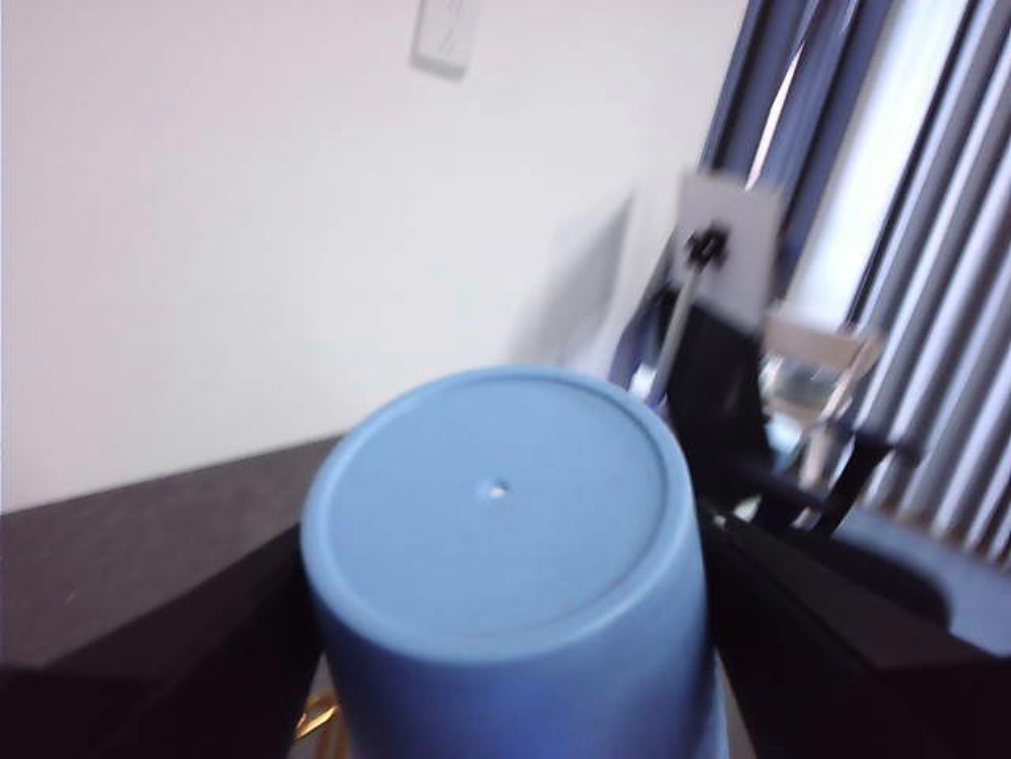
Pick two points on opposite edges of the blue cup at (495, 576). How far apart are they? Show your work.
Physical size ≈ 5.0 cm
Opposite edges: (315, 601), (699, 549)
Apparent size = √((699 - 315)² + (601 - 549)²) = 388 px
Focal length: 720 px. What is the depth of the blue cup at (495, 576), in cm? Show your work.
Depth = focal length · physical size / apparent size = 720 · 5.0 / 388 = 9.3 cm
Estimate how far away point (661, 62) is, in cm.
115.4
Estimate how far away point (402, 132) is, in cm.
81.5
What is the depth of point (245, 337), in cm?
76.3
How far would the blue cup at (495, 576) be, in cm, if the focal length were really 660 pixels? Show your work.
Depth = focal length · physical size / apparent size = 660 · 5.0 / 388 = 8.5 cm
